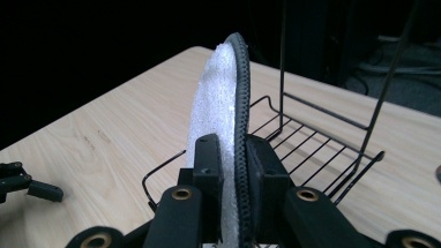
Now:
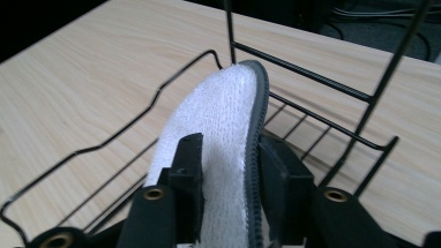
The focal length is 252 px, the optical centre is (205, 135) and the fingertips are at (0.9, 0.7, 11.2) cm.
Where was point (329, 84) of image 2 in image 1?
[343, 119]
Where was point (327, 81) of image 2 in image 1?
[341, 117]
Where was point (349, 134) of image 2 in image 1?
[357, 151]
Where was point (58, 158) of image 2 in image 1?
[153, 160]
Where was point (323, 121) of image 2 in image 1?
[340, 143]
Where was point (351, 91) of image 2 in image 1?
[357, 124]
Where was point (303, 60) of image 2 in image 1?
[328, 106]
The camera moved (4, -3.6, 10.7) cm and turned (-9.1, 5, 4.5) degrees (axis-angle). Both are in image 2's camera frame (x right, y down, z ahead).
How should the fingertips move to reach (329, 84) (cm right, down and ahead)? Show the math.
In image 1: (343, 119)
Lens distortion: small
With the camera's turn undone = (343, 119) rotated by (9.1, -5, -4.5) degrees = (316, 70)
Shift in y = 70 − 84 = -14 px
Pixels from centre = 70 − 135 = -65 px
Depth = (focal length × move down − pixels from centre × move ahead) / shift = (252 × (-3.6) − (-65) × 10.7) / (-14) = (-907.2 − (-695.5)) / (-14) = -211.7 / (-14) = 15.1 cm
Right of the camera = (x − centre x) × depth / focal length = (329 − 205) × 15.1 / 252 = 7.4 cm
Down from the camera = (y − centre y) × depth / focal length = (84 − 135) × 15.1 / 252 = -3.1 cm
Offset = (right, down, depth) − fingertips = (7.4, -3.1, 15.1) − (0.9, 0.7, 11.2) = (6.5, -3.8, 3.9) cm
Would the fingertips close on that exact spot? no
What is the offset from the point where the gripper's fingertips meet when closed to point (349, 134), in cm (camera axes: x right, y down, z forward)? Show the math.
In image 1: (357, 151)
Lens distortion: small
With the camera's turn undone = (357, 151) rotated by (9.1, -5, -4.5) degrees = (328, 100)
Shift in y = 100 − 134 = -34 px
Pixels from centre = 100 − 135 = -35 px
Depth = (focal length × move down − pixels from centre × move ahead) / shift = (252 × (-3.6) − (-35) × 10.7) / (-34) = (-907.2 − (-374.5)) / (-34) = -532.7 / (-34) = 15.7 cm
Right of the camera = (x − centre x) × depth / focal length = (349 − 205) × 15.7 / 252 = 9.0 cm
Down from the camera = (y − centre y) × depth / focal length = (134 − 135) × 15.7 / 252 = -0.1 cm
Offset = (right, down, depth) − fingertips = (9.0, -0.1, 15.7) − (0.9, 0.7, 11.2) = (8.1, -0.8, 4.5) cm
Would the fingertips close on that exact spot? no
